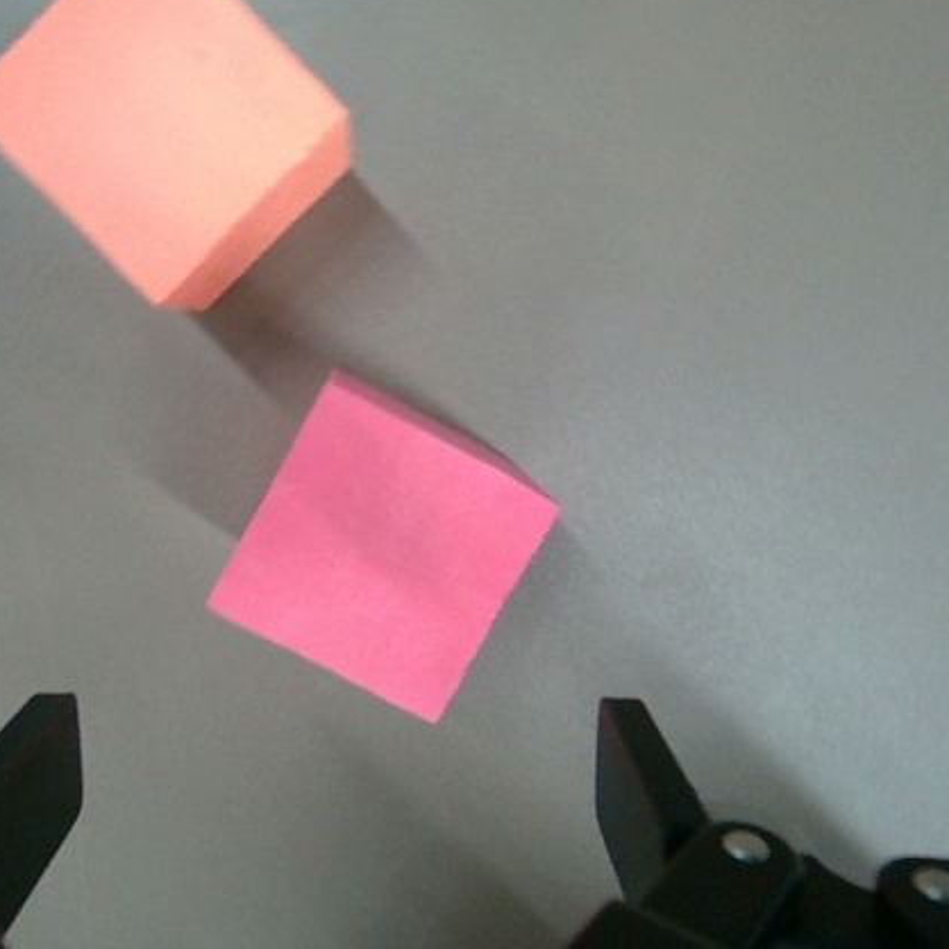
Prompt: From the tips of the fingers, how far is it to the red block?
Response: 46 mm.

